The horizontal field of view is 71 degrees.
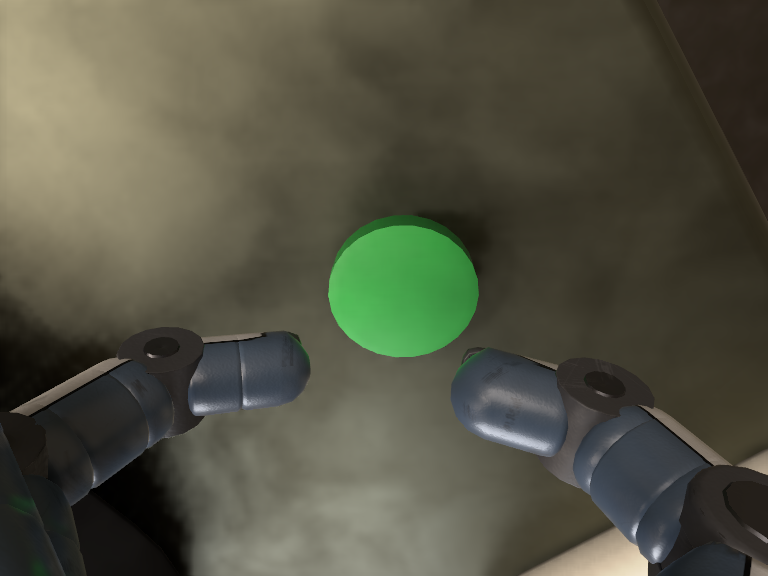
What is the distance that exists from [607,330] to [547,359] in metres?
0.02

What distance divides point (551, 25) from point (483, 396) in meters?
0.09

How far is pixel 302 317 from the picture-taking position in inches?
6.78

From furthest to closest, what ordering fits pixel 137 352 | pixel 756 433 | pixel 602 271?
pixel 756 433, pixel 602 271, pixel 137 352

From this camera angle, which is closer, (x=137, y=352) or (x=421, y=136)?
(x=137, y=352)

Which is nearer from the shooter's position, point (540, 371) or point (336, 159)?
point (540, 371)

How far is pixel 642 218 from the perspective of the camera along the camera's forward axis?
155mm

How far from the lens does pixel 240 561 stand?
0.752 ft

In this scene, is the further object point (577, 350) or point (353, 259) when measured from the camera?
point (577, 350)

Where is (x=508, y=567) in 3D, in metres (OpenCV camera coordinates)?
(0.052, 0.118, 0.228)

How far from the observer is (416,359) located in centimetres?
17.9

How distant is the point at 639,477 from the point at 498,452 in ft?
0.36

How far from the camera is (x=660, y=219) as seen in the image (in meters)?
0.15

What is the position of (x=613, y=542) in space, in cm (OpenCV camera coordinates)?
(8.8, 9.8, 20.8)

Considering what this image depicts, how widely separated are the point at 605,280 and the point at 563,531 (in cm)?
11.3

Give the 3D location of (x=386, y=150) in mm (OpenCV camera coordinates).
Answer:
(1, -37, 147)

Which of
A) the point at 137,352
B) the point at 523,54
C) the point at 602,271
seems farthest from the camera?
the point at 602,271

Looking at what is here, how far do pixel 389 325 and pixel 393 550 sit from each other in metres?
0.12

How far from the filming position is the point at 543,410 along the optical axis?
0.11 meters

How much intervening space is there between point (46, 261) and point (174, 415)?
0.09 meters

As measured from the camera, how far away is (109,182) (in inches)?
6.01

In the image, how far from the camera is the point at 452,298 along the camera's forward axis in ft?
0.52

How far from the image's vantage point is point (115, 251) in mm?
163
